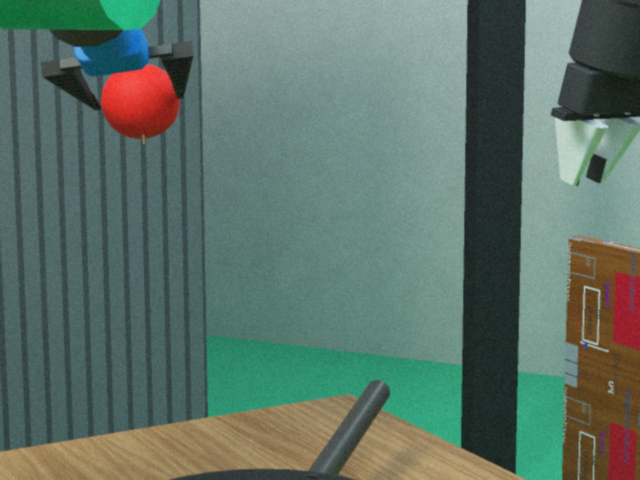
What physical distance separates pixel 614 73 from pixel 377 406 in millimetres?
404

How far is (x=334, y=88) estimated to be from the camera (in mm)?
4057

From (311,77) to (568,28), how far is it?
0.798 metres

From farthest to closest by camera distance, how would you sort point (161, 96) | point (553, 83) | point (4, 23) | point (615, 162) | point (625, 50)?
point (553, 83) > point (161, 96) > point (4, 23) > point (615, 162) > point (625, 50)

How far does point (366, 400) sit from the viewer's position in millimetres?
1179

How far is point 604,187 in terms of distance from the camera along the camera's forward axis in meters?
3.749

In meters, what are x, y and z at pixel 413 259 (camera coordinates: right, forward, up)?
(0.277, 4.033, -0.058)

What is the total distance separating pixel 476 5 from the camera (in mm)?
2782

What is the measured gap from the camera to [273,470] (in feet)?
3.522

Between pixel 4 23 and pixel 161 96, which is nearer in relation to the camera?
pixel 4 23

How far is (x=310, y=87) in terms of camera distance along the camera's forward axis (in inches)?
161.06

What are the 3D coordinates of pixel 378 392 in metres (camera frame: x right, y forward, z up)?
(0.051, 1.196, -0.134)

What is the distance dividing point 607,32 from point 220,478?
453mm

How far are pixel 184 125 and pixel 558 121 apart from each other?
138.6 centimetres

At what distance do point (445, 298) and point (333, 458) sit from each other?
9.641ft

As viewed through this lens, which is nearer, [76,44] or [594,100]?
[594,100]

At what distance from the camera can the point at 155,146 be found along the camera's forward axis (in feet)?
7.380

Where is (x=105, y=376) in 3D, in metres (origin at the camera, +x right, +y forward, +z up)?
(-0.357, 2.267, -0.227)

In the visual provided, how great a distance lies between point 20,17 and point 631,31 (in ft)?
1.567

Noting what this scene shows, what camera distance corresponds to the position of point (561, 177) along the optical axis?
95.7 cm

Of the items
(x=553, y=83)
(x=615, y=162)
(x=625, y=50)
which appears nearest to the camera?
(x=625, y=50)

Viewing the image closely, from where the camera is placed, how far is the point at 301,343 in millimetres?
4245

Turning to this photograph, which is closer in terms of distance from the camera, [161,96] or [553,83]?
[161,96]
